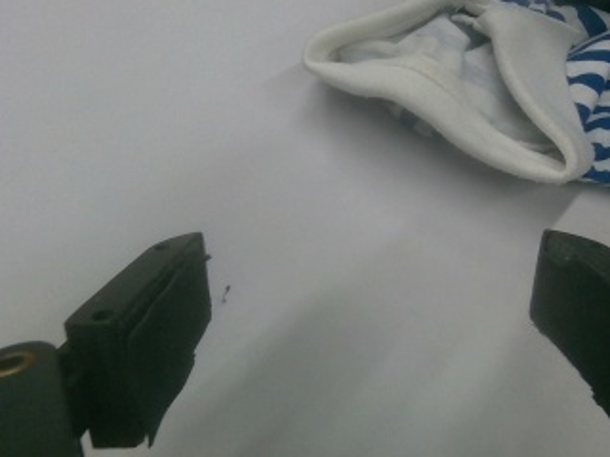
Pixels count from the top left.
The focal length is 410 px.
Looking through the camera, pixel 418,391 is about 128 mm away.
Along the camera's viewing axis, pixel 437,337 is 137 mm out.
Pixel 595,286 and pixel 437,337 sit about 72 mm from each other.
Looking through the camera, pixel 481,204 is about 168 mm away.
